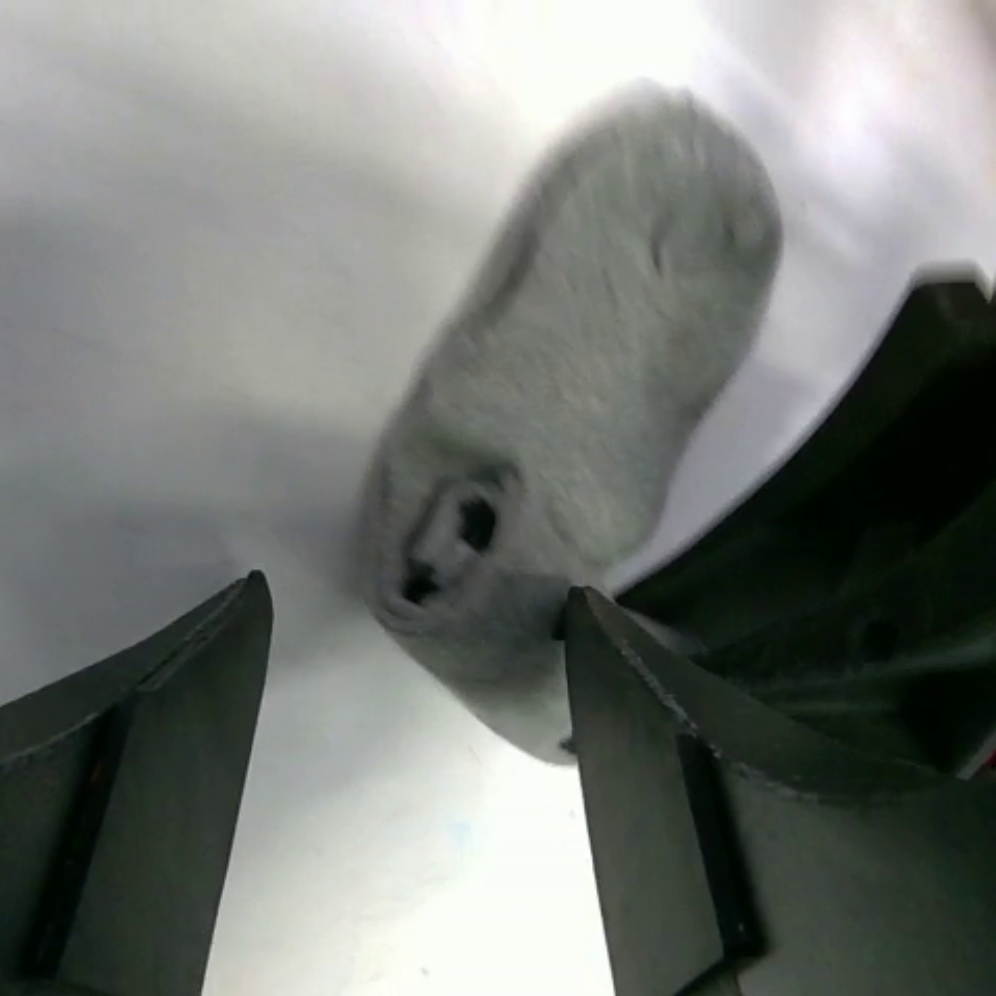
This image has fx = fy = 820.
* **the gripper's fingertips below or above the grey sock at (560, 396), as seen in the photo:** Below.
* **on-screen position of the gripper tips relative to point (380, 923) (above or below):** Above.
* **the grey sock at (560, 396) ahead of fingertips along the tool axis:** 2.1 in.
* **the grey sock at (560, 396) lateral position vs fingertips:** Right: 1.2 in.
